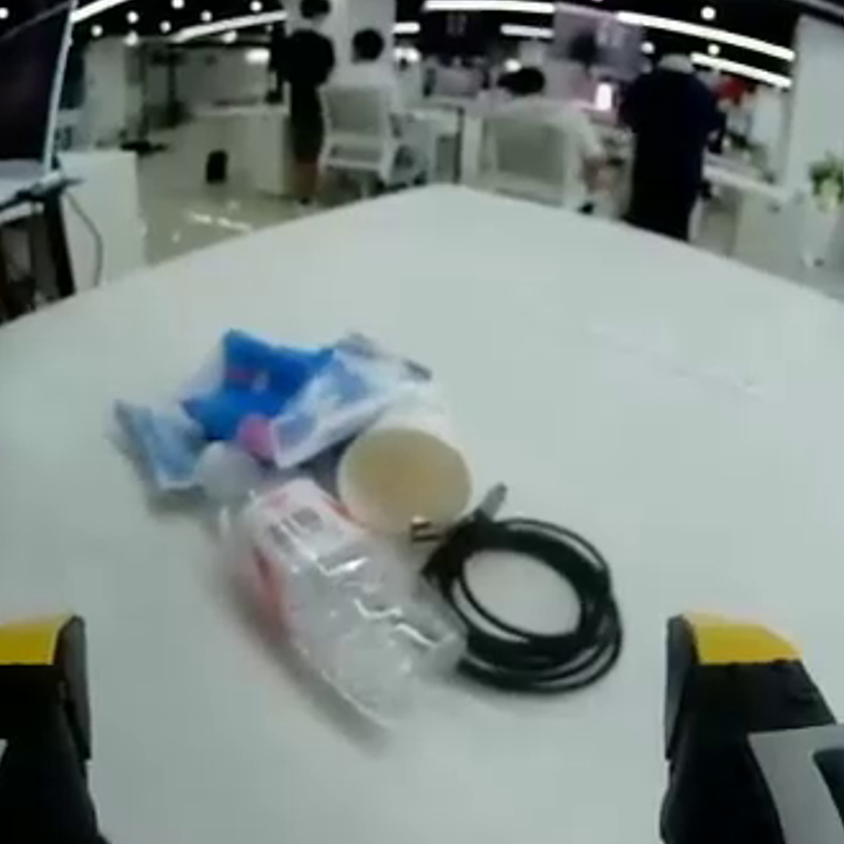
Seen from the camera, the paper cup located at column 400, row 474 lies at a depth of 28.8cm.
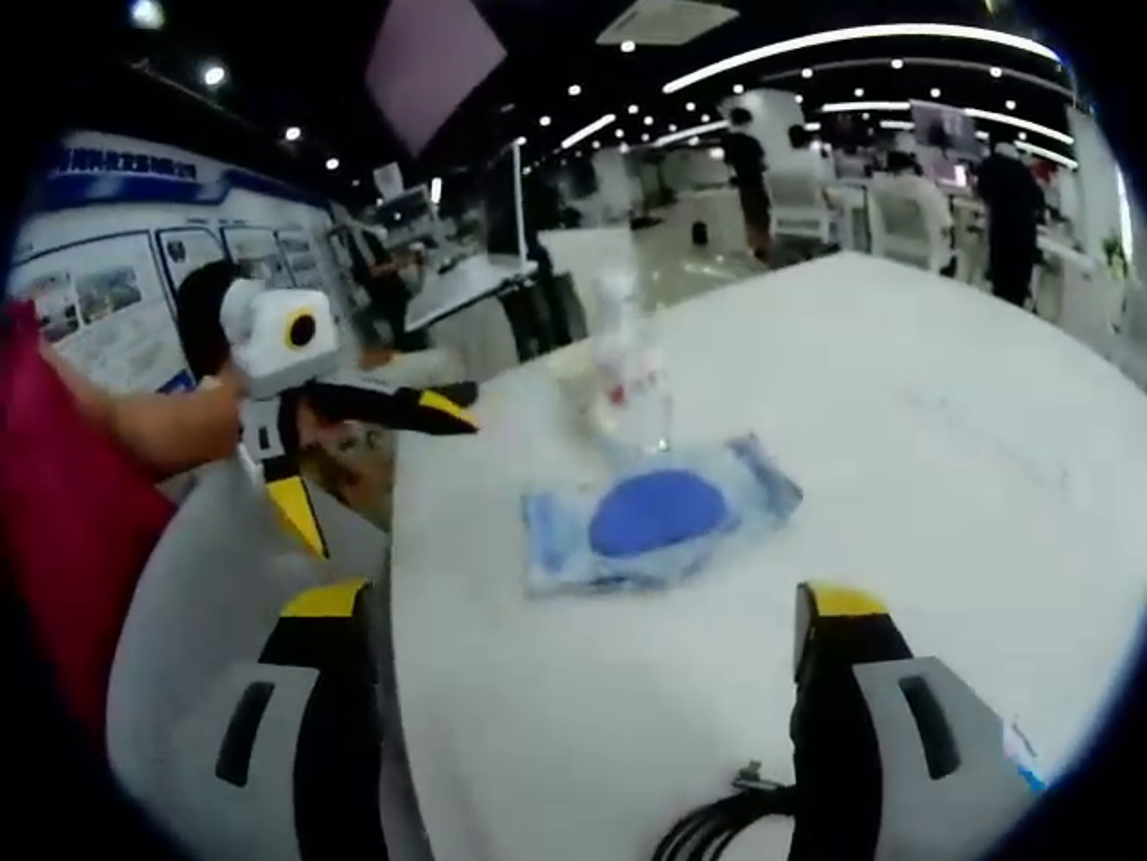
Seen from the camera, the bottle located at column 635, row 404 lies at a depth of 32.4cm.
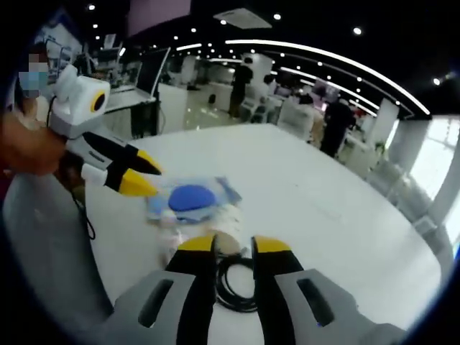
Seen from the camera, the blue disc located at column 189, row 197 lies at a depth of 34.6cm.
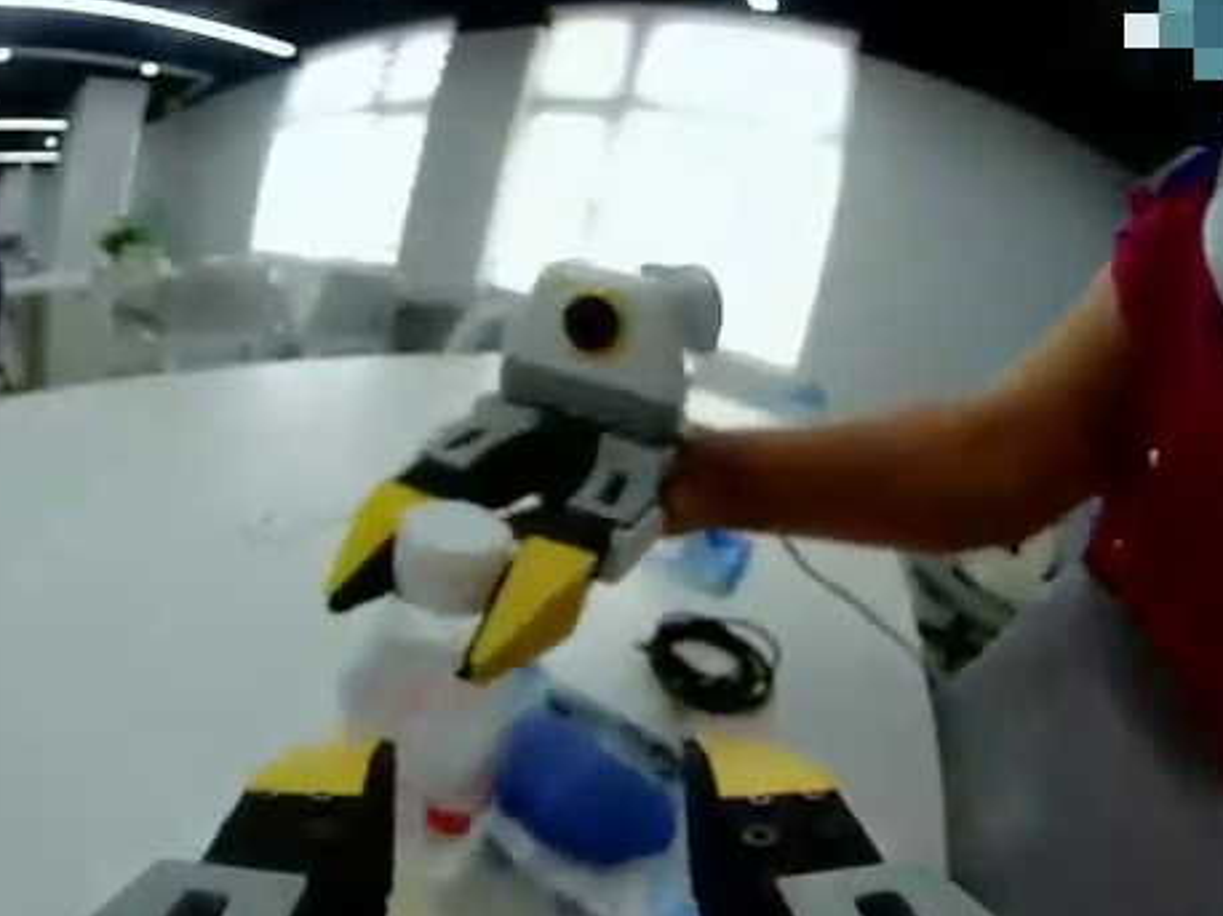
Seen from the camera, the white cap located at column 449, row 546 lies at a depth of 14.3cm.
